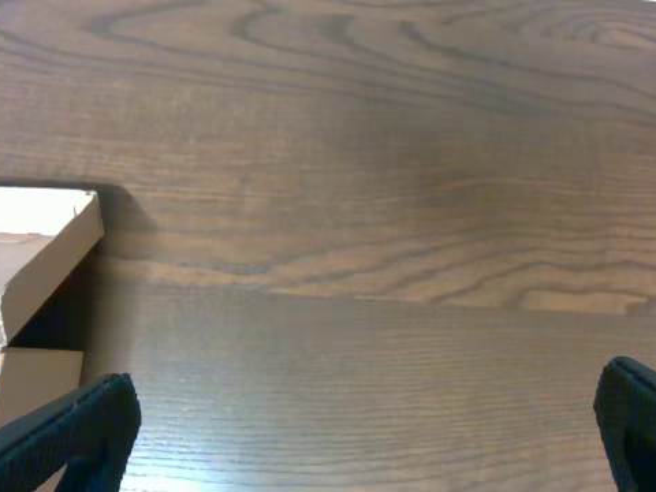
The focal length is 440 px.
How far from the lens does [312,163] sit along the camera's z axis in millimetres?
412

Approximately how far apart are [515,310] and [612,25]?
0.338 metres

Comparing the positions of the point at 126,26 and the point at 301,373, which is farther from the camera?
the point at 126,26

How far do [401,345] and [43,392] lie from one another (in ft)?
0.869

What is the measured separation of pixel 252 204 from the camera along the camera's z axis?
40.1cm

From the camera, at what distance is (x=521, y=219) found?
40.5 cm

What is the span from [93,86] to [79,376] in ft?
0.857

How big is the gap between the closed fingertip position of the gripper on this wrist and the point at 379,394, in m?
0.287

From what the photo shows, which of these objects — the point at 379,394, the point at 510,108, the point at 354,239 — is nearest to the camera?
the point at 379,394

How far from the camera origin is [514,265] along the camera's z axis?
39.4 centimetres

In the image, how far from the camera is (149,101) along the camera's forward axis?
0.421 meters

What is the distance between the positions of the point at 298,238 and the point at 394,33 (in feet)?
0.776

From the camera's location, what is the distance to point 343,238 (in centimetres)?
39.6

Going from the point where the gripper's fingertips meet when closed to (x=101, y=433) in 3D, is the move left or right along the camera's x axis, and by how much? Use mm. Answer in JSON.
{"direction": "left", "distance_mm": 46}

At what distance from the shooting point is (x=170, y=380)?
36.4cm

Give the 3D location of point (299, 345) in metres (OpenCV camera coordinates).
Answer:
(-0.023, 0.083, 0.373)

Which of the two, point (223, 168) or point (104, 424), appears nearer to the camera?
point (104, 424)

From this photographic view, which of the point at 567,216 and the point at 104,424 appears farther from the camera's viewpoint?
the point at 567,216

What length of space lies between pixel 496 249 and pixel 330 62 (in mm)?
243

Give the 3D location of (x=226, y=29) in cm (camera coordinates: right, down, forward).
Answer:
(-10.1, -21.5, 44.2)

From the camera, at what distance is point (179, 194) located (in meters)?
0.401

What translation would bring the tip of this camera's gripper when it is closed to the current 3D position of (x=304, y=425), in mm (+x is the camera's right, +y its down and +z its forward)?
(-24, 110, 264)

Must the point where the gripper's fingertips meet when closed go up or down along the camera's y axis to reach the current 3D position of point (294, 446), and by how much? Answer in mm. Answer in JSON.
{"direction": "down", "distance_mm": 125}

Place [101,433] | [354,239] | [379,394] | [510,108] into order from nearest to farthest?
1. [101,433]
2. [379,394]
3. [354,239]
4. [510,108]

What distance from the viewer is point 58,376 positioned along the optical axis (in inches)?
12.98

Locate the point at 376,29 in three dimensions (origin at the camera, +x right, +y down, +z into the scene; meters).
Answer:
(0.050, -0.221, 0.448)

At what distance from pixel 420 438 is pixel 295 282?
164 millimetres
